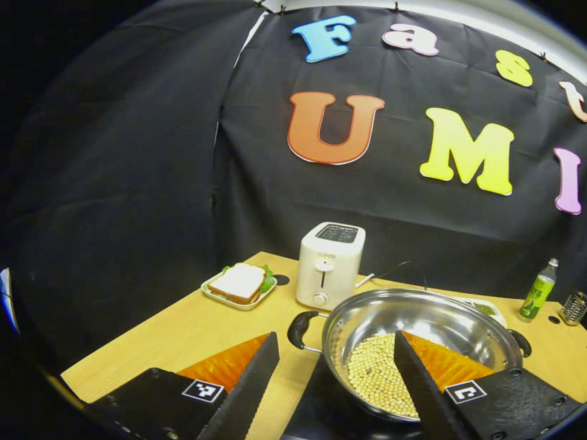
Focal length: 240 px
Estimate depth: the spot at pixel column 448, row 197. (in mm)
619 millimeters.
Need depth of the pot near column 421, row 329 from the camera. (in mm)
283 millimeters.
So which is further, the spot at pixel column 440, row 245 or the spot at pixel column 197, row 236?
The spot at pixel column 197, row 236.
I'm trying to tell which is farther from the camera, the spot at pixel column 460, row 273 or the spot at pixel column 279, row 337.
The spot at pixel column 460, row 273.
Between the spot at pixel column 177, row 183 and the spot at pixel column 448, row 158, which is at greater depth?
The spot at pixel column 177, row 183.
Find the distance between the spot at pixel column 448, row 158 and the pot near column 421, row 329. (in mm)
621 millimeters.
